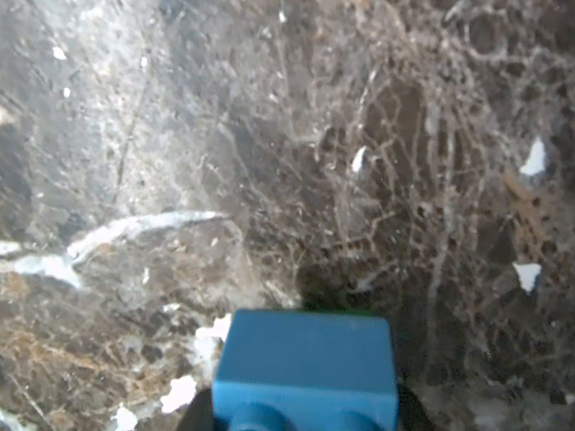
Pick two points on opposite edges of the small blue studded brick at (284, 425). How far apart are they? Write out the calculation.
True size: about 3.1 cm
Edges: (216, 422), (394, 430)
Size in pixels = sqrt((394 - 216)^2 + (430 - 422)^2) = 178 px
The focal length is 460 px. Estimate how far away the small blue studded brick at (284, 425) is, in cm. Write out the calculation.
Distance = focal length * true size / size in pixels = 460 * 3.1 / 178 = 8.0 cm
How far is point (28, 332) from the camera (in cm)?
13.1
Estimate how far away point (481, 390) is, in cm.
12.7
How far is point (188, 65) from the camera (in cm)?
10.6
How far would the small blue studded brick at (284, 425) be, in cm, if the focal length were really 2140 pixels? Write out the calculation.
Distance = focal length * true size / size in pixels = 2140 * 3.1 / 178 = 37.3 cm
